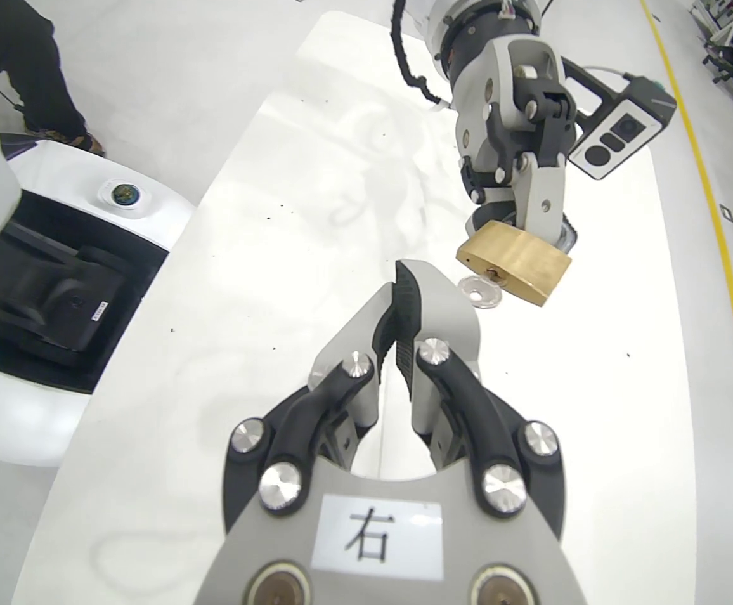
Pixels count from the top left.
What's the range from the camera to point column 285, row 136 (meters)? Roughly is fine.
~0.35 meters

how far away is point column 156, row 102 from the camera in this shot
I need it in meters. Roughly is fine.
~1.14 meters

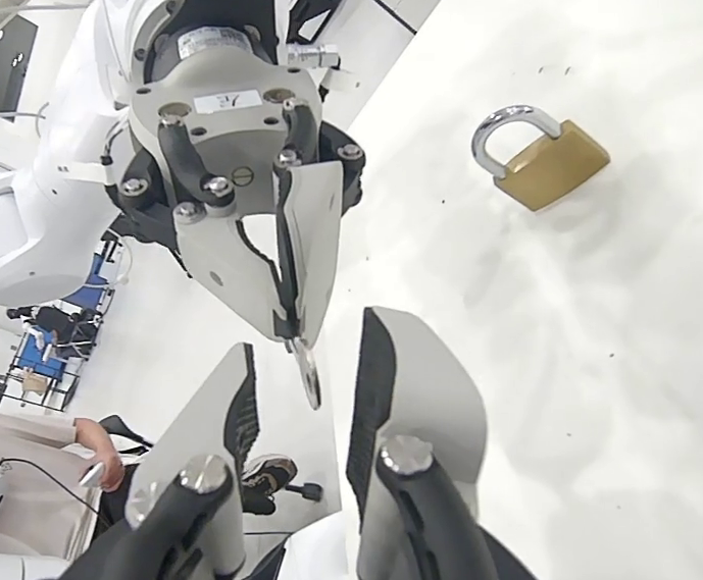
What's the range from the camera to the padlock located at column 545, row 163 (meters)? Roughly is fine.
~0.26 meters

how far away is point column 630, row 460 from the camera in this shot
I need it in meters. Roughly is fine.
~0.20 meters

